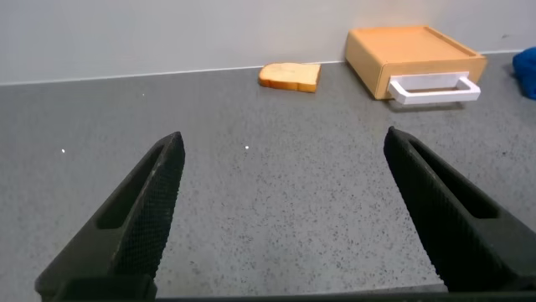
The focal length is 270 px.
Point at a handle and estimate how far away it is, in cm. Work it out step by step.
Position in the image: (432, 80)
Edges: (389, 90), (476, 86)
Size in pixels = sqrt((476 - 389)^2 + (90 - 86)^2) = 87 px
Physical size ≈ 15.3 cm
Depth = focal length * physical size / size in pixels = 270 * 15.3 / 87 = 47.5 cm
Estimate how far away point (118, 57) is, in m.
0.663
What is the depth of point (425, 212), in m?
0.091
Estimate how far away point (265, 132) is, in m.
0.476
